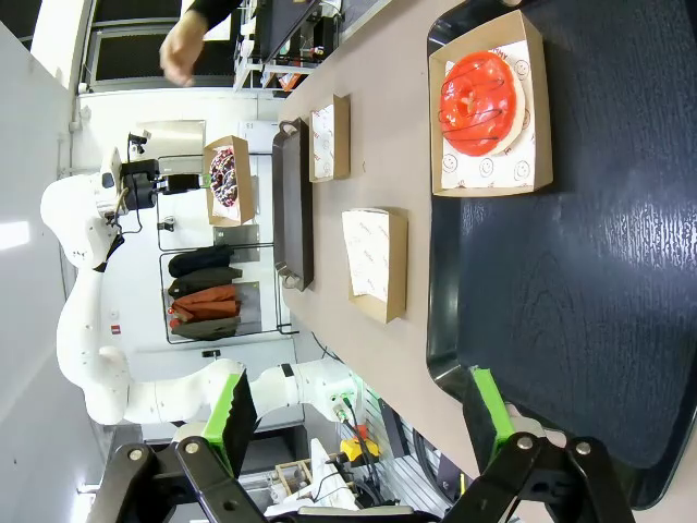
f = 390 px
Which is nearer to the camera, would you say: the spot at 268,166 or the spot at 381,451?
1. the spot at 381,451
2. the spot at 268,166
1.
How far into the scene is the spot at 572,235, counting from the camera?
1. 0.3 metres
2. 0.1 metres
1.
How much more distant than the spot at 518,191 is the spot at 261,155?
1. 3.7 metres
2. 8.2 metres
1.
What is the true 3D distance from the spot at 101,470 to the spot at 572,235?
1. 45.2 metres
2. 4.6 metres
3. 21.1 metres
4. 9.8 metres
2.
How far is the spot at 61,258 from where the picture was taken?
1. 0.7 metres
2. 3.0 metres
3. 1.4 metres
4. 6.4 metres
2.
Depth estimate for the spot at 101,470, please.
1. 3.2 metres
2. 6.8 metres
1.
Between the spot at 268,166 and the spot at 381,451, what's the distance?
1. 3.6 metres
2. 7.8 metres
1.
